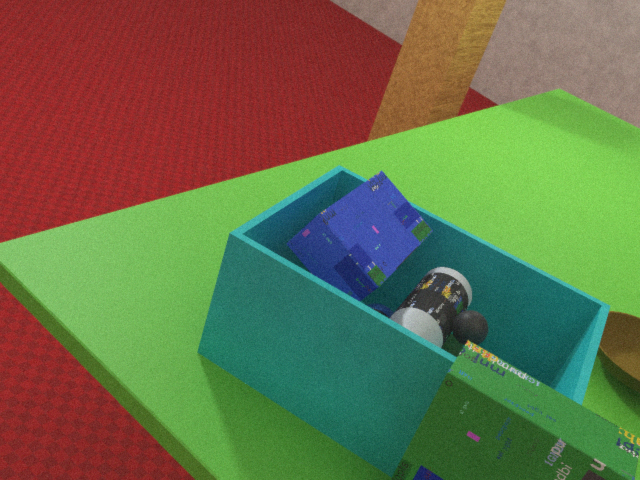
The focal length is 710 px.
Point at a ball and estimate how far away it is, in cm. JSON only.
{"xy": [470, 327], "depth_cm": 76.6}
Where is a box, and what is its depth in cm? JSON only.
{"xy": [361, 237], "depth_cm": 77.2}
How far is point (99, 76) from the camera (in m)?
3.294
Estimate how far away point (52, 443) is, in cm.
160.6
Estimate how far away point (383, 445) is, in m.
0.738
